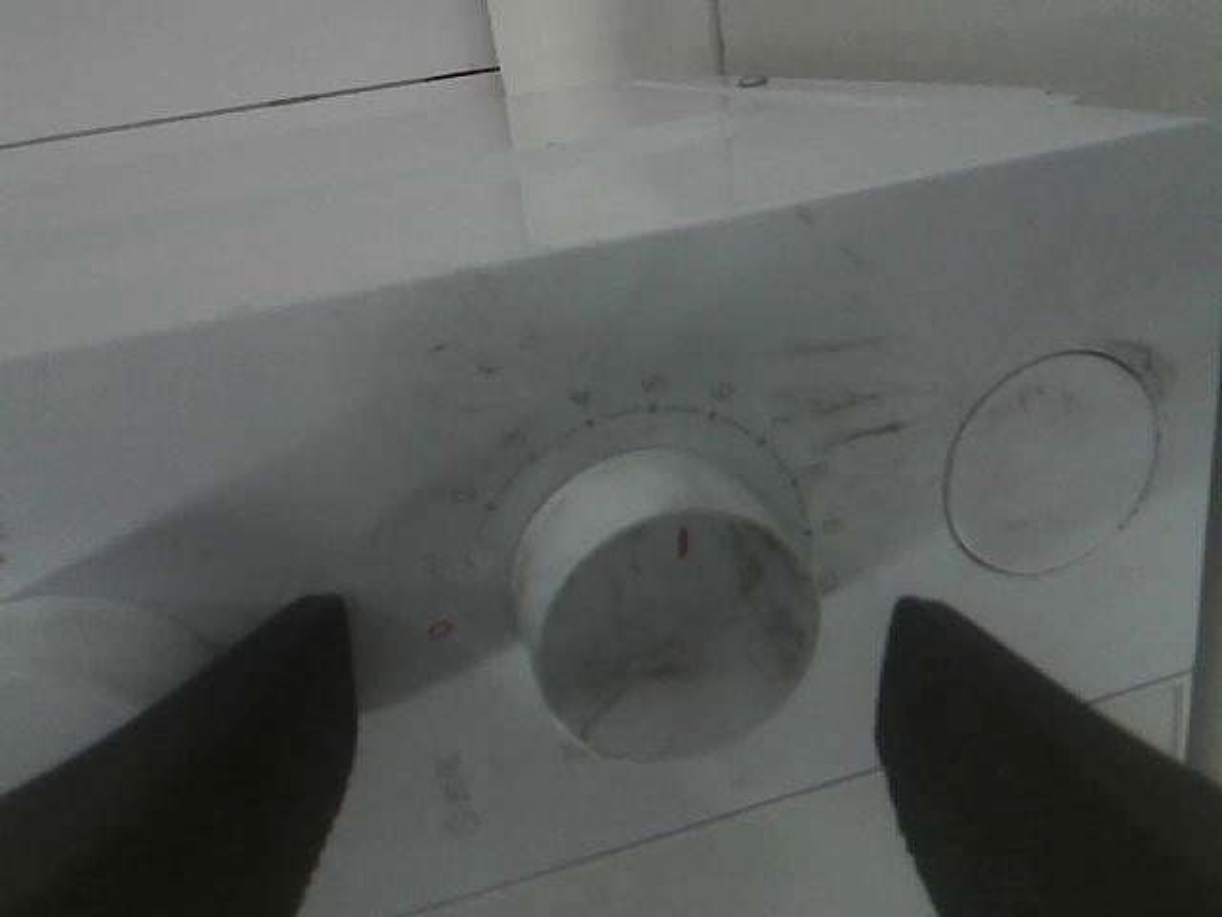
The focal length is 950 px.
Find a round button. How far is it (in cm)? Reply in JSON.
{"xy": [1051, 467], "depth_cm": 14.1}
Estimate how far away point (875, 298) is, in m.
0.125
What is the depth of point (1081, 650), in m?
0.156
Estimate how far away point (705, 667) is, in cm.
11.7
